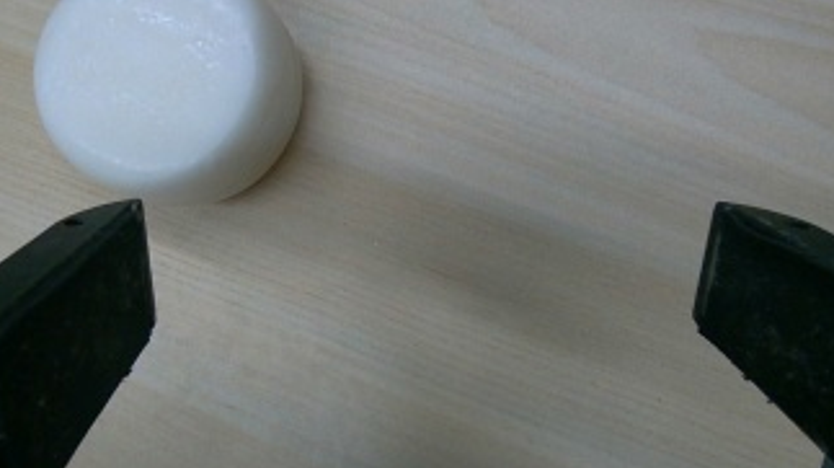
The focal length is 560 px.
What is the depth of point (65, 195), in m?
0.18
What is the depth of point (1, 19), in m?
0.19
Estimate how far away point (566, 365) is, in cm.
15.3
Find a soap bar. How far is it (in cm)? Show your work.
Position in the image: (166, 73)
Opposite edges: (41, 33), (298, 119)
Apparent size = sqrt((298 - 41)^2 + (119 - 33)^2) = 271 px
Real size ≈ 7.0 cm
Distance = focal length * real size / apparent size = 560 * 7.0 / 271 = 14.5 cm
